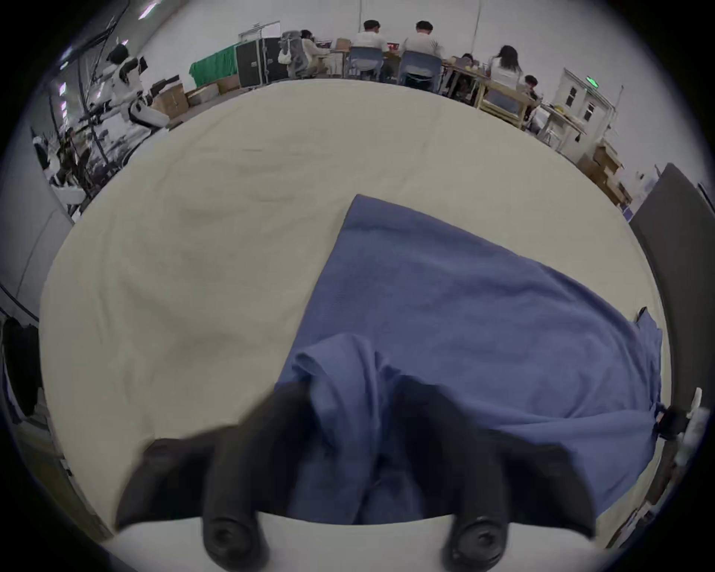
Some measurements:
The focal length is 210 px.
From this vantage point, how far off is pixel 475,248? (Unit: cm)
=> approximately 17.8 centimeters
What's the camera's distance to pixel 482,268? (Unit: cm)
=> approximately 17.4 centimeters
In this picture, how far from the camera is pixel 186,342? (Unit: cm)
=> approximately 11.4 centimeters
